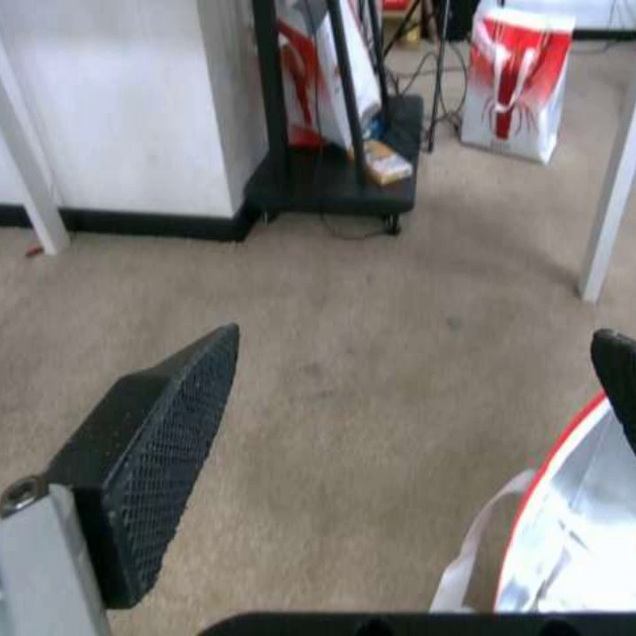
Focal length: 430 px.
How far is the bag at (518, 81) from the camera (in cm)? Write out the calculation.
True span ≈ 28.2 cm
Edges: (468, 74), (563, 88)
Span in pixels = √((563 - 468)² + (88 - 74)²) = 96 px
Depth = focal length · true span / span in pixels = 430 · 28.2 / 96 = 126.3 cm
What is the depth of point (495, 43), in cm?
125.5
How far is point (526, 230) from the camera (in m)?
1.059
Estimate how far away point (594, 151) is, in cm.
139.5
